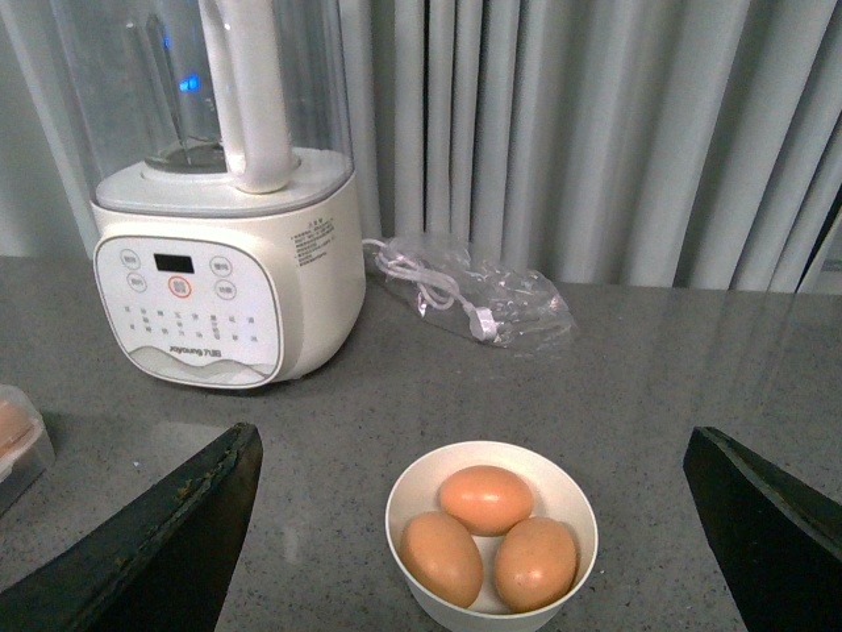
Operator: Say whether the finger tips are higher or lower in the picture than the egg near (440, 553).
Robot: Higher.
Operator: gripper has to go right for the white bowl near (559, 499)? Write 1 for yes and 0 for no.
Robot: 1
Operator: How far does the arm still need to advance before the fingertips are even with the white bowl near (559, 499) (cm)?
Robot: 14.8 centimetres.
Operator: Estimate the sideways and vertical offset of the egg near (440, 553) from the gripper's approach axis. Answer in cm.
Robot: 0.2 centimetres to the right / 18.0 centimetres down.
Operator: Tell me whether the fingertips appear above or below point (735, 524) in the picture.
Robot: Above.
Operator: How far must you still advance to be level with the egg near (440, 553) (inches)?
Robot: 4.2 inches.
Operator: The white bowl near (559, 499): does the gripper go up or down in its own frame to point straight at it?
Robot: Down.
